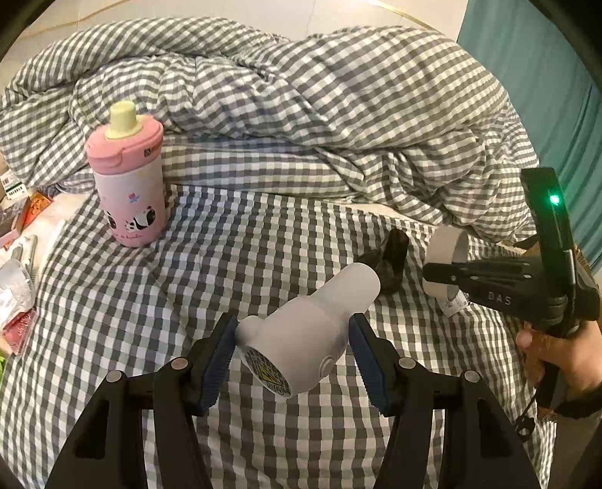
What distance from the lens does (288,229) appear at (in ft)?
0.950

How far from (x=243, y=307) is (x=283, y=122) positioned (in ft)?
0.692

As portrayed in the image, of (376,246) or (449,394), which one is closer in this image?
(449,394)

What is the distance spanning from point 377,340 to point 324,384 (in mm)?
110

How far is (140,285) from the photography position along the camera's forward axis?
7.52 inches

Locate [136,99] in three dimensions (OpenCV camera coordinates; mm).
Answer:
(-218, -203, 216)

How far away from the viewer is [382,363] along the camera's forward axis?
0.249 ft

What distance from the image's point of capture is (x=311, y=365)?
0.313 feet

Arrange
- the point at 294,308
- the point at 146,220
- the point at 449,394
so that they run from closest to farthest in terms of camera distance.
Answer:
the point at 449,394 → the point at 294,308 → the point at 146,220

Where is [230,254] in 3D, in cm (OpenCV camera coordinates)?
(-7.5, 1.0, 24.6)

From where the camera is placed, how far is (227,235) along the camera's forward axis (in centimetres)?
26.8

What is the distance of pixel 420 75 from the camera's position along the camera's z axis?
0.724 feet

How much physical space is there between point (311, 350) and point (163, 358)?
0.453ft

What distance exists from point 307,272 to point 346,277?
0.109m

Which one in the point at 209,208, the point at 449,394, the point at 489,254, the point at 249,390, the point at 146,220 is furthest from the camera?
the point at 489,254

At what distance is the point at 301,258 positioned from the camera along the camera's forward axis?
264mm

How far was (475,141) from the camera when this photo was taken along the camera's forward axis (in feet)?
0.868

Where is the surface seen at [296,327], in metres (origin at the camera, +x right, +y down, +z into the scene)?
(-0.002, 0.037, 0.102)

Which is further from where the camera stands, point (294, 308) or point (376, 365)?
point (294, 308)

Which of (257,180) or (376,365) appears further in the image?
(257,180)

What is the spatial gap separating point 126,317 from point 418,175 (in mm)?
442

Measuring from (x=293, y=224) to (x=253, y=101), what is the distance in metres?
0.161

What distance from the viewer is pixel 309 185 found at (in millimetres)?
327
